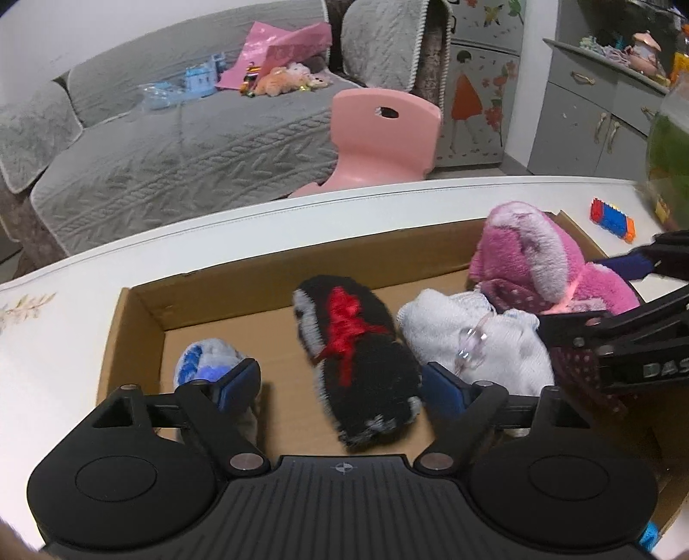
Input: So how far is the white knitted toy at (474, 340) from the shallow cardboard box at (134, 328) in meters?
Output: 0.183
Input: How wide must the gripper open to fit around the black plush toy at (358, 366) in meters?
Output: 0.040
Input: Based on this photo, what's the distance between the black plush toy at (358, 366) and the small grey-and-blue toy at (203, 364) in meters?
Output: 0.076
Input: What's the distance to the white knitted toy at (474, 340) from the camera position in meters?
Output: 0.140
Input: distance camera the shallow cardboard box
In meters, please.
Output: 0.158
